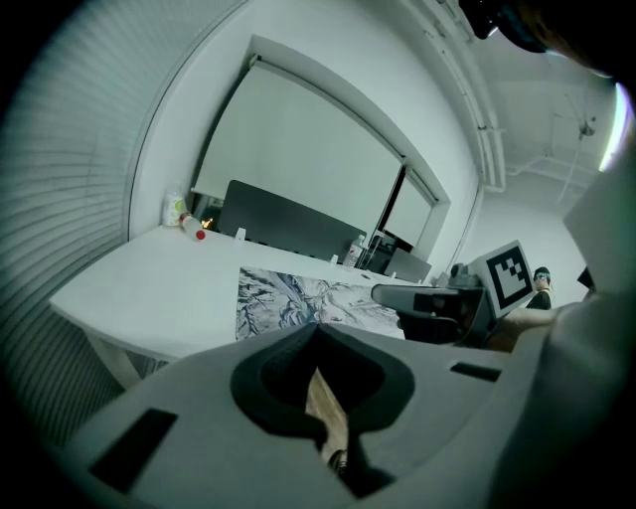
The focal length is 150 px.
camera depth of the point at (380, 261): 149.0 cm.
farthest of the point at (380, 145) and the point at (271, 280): The point at (380, 145).
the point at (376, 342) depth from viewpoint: 7.3 cm.
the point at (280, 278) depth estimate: 48.1 cm.
